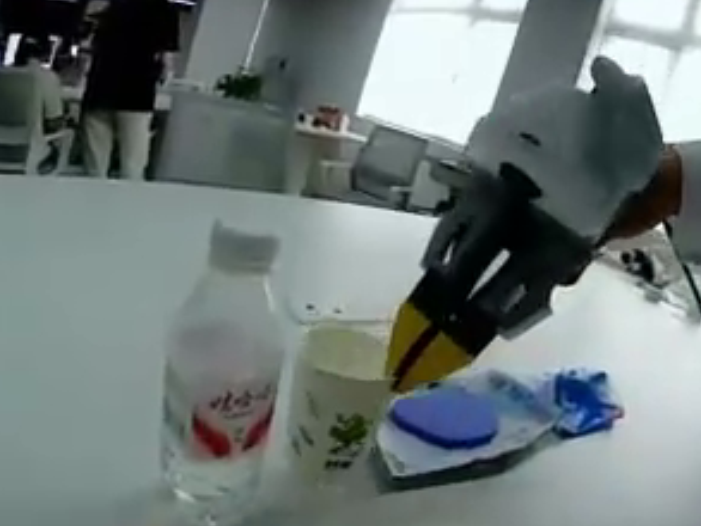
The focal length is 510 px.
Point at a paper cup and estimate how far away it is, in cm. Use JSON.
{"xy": [340, 390], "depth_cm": 27.5}
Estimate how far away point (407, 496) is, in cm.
35.1
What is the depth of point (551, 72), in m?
2.840
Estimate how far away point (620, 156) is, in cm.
19.1
